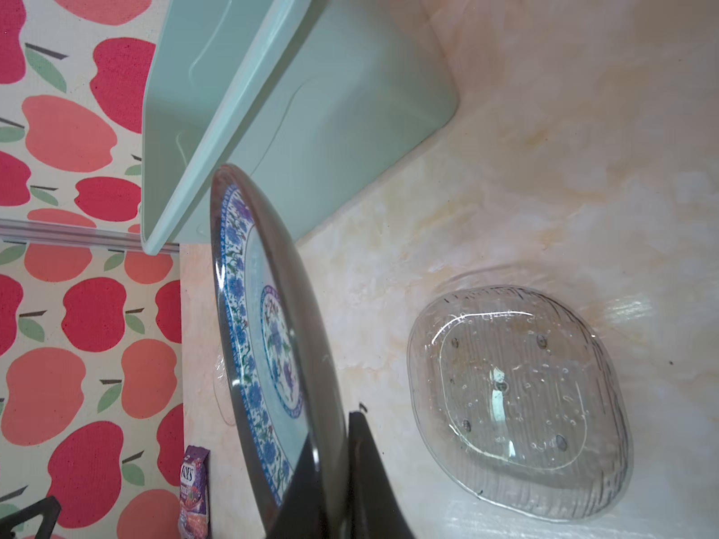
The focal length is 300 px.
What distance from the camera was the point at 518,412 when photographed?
241mm

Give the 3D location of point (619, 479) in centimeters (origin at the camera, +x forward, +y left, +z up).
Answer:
(20.2, -15.8, -12.0)

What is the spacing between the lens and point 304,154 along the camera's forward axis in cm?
26.2

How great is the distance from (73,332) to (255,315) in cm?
85.2

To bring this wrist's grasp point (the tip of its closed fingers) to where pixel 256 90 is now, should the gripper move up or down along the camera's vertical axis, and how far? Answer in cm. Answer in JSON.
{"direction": "up", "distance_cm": 14.8}

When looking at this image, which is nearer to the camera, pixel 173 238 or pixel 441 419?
pixel 441 419

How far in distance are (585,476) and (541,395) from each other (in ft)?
0.158

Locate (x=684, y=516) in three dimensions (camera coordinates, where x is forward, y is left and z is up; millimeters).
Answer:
(184, -177, -127)

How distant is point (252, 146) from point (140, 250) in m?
0.858

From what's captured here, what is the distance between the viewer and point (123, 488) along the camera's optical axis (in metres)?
0.676

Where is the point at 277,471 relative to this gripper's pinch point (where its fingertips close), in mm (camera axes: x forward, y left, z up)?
(45, 30, -41)

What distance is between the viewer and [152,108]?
0.397 meters

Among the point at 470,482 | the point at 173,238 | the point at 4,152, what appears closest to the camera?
the point at 470,482

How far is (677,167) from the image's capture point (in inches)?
7.48

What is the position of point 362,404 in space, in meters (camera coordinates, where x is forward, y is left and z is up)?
(0.345, -0.002, -0.142)

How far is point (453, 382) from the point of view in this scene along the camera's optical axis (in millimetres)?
276

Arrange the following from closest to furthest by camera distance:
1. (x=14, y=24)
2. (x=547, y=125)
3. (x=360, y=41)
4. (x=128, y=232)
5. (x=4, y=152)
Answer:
(x=360, y=41), (x=547, y=125), (x=14, y=24), (x=4, y=152), (x=128, y=232)

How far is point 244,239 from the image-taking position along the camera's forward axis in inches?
5.71

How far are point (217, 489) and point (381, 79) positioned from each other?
72.0 cm

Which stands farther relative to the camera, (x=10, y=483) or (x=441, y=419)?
(x=10, y=483)

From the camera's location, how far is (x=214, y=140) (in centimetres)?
19.9

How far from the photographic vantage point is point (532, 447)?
23.4 cm

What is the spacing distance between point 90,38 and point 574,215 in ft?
2.075

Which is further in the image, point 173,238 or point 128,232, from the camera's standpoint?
point 128,232

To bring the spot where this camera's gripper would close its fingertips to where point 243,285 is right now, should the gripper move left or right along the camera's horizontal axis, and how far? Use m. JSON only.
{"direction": "left", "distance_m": 0.055}

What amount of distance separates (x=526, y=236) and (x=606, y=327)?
7.4 cm

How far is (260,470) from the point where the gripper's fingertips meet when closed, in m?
0.083
